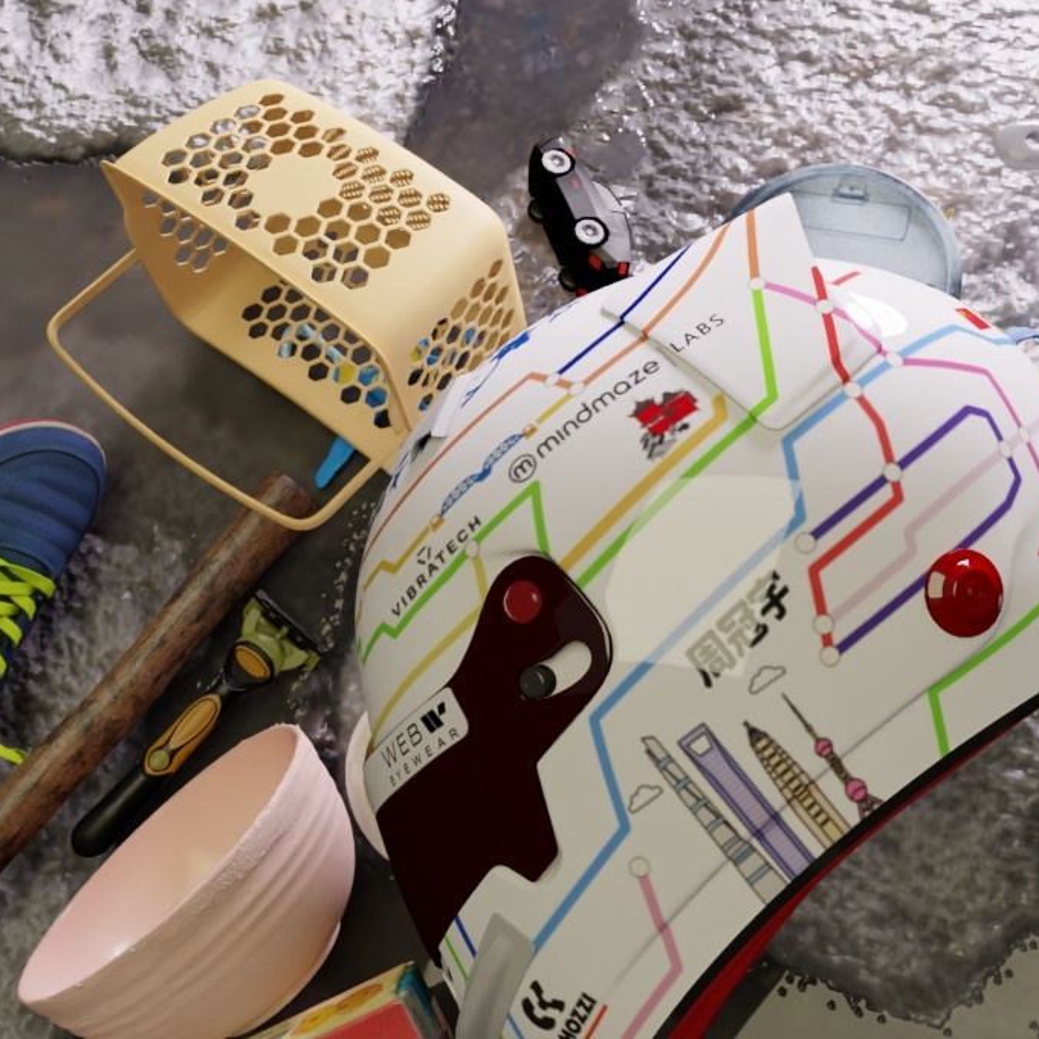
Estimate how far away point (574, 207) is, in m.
0.688
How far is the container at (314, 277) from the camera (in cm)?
65.3
